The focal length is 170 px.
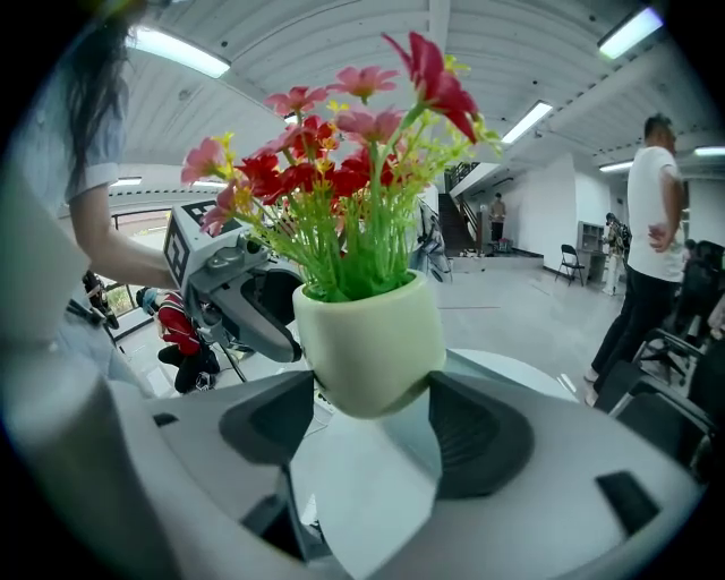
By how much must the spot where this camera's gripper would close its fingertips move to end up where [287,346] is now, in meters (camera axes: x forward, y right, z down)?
(0.011, -0.053, -0.009)

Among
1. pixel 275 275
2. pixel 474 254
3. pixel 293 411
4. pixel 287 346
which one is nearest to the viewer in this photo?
pixel 293 411

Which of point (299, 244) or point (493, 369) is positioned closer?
point (299, 244)

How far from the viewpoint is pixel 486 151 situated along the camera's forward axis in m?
2.63

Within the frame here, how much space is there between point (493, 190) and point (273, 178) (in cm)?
713.5

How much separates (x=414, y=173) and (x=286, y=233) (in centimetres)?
6.7

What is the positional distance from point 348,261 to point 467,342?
1760 mm

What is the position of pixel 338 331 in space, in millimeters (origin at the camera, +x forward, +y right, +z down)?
(74, -13, 20)

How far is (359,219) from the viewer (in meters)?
0.07

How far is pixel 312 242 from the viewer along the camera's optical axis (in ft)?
0.26

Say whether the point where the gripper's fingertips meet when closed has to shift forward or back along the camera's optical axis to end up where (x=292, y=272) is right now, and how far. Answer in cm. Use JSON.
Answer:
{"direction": "forward", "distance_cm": 8.9}

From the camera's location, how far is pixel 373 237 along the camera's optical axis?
0.255ft

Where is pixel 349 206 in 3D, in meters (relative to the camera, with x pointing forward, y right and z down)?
(0.073, -0.008, -0.036)

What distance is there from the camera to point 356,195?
71 mm

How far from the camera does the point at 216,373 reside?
1.10 m

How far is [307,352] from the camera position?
0.09 m

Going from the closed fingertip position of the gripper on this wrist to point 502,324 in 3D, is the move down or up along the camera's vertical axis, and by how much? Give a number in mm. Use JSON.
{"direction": "down", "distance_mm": 371}

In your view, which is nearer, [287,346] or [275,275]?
[287,346]

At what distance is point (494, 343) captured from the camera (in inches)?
53.68

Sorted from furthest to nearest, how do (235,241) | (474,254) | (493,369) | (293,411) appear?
(474,254) → (493,369) → (235,241) → (293,411)

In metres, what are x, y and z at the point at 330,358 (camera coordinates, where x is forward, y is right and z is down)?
(0.080, -0.018, 0.035)

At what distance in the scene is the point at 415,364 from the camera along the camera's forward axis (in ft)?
0.27

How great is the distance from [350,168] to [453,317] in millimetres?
2142

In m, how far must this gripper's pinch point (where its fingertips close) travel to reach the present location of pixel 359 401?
0.03

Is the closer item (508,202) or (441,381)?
(441,381)

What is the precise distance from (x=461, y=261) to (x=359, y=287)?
14.070 ft
